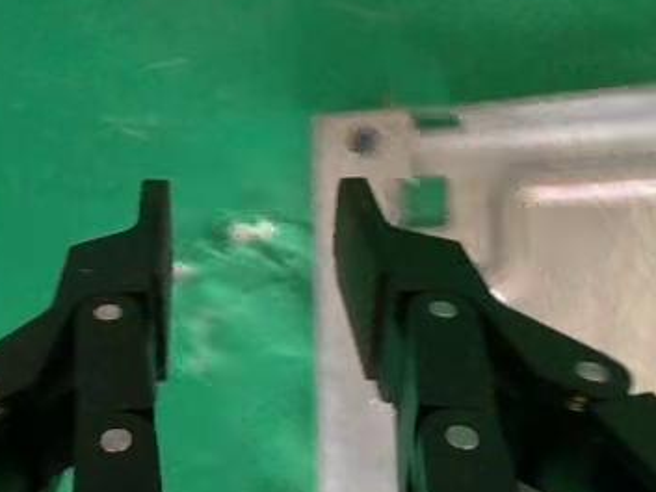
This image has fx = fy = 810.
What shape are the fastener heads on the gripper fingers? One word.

Round

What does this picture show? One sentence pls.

A black two-finger gripper is over a green surface, with the corner of a silvery metal part under its right finger.

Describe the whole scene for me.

Two black gripper fingers with round metal fasteners reach in from the bottom of the view. A silvery sheet-metal part with holes and raised areas lies on the right, under one of the fingers. The surface beneath is green, with some shiny, scuffed-looking patches.

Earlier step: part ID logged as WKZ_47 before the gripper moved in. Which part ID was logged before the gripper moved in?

The logged part ID was WKZ_47.

What's the distance to the point at pixel x=255, y=220 from the camera position (mm)? A rough figure will do. Answer in JSON.

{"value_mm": 233}

